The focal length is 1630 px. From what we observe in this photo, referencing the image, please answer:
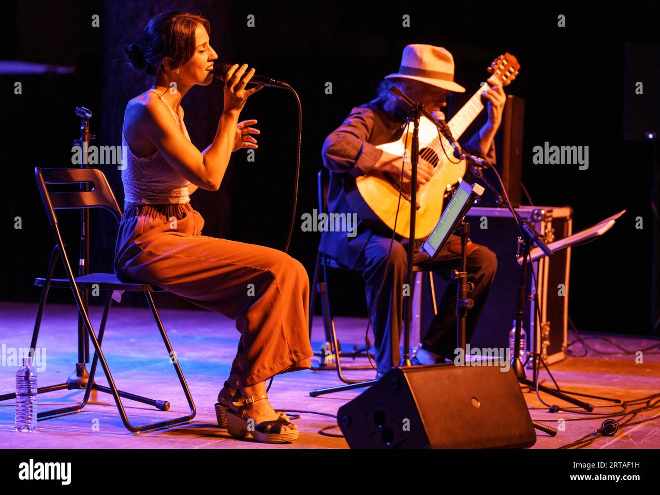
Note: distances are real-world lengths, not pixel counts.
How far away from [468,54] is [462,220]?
17.1 feet

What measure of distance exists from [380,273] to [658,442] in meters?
1.88

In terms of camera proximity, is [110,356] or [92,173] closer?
[92,173]

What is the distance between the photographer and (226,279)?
5570 mm

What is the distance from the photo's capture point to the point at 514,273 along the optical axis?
8766mm

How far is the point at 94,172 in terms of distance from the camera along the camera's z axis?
650 centimetres

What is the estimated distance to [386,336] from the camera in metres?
7.16

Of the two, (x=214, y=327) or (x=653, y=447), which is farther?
(x=214, y=327)

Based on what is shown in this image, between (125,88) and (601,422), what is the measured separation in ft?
21.4

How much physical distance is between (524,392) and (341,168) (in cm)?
133

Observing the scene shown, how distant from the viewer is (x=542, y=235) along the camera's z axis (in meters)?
8.59

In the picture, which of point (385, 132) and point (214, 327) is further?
point (214, 327)

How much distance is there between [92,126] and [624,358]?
489cm

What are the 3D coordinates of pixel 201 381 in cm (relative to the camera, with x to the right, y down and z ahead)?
(-60, 63, 761)

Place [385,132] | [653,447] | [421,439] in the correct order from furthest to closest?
[385,132]
[653,447]
[421,439]

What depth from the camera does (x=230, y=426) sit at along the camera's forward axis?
562 centimetres

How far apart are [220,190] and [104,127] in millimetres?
1004

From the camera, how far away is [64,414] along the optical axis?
20.6 ft

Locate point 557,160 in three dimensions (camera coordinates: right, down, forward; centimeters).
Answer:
(157, -60, 1120)

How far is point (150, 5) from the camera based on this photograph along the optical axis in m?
11.8

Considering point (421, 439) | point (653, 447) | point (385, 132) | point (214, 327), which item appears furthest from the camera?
point (214, 327)

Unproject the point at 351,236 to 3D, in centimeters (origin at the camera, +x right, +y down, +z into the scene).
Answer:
(10, -5, 764)

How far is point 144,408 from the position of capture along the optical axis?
6511 mm
